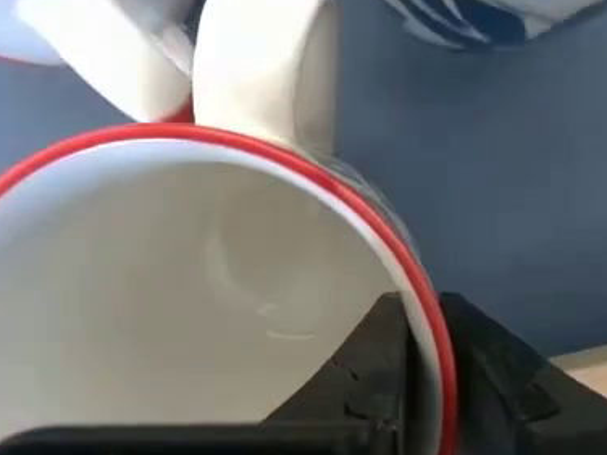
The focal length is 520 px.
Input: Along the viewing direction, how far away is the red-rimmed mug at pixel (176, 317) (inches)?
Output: 5.6
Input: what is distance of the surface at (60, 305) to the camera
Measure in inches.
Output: 4.7
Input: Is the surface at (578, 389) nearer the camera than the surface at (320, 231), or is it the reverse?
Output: surface at (578, 389)
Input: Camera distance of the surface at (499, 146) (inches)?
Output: 7.4
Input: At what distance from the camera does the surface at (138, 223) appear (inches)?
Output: 5.0
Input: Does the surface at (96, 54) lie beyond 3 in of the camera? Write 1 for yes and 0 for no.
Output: 1
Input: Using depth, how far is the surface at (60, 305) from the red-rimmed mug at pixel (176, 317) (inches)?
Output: 1.2
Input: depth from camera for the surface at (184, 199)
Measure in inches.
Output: 5.2
